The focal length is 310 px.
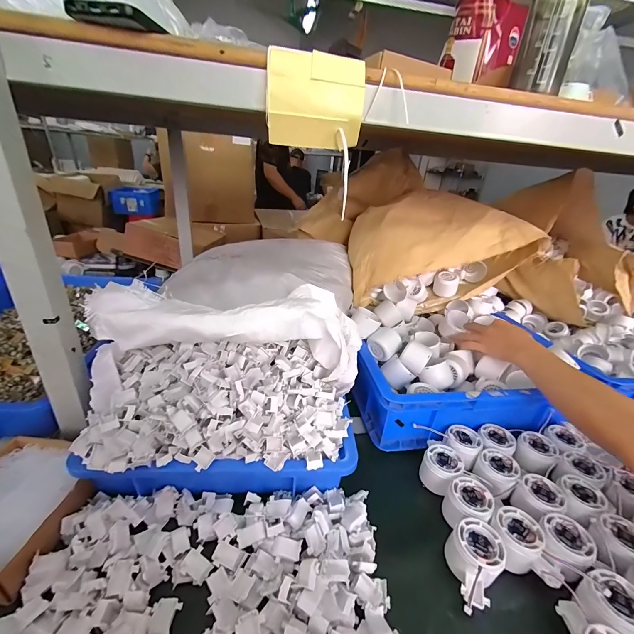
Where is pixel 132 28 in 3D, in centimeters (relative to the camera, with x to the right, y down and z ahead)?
(-18.7, -29.3, 31.5)

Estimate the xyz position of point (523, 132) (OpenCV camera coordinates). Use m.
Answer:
(0.291, -0.260, 0.439)

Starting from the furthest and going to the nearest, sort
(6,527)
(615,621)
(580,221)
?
1. (580,221)
2. (6,527)
3. (615,621)

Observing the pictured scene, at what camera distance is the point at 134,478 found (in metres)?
0.385

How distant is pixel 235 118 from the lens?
40.53 inches

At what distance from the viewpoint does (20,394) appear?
1.772 ft

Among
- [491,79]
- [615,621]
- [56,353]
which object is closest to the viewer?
[615,621]

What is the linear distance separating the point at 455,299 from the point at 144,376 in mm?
704

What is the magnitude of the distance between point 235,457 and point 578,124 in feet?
2.147

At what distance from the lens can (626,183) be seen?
1.847 meters

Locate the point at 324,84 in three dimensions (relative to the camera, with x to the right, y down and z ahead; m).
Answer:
(0.008, -0.265, 0.355)

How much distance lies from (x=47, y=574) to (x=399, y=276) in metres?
0.700

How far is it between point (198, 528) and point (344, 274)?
0.550 m

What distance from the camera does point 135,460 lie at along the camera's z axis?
0.380m

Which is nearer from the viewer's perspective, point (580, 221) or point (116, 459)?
point (116, 459)

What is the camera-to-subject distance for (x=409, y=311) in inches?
29.26

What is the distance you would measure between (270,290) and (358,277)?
289 mm

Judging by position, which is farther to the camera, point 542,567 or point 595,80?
point 595,80

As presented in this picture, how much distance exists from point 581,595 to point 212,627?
404 mm

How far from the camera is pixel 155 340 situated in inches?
16.65

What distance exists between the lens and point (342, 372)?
0.464 meters

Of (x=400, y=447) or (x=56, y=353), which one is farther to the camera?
(x=400, y=447)

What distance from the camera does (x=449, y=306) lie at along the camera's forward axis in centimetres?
77.9
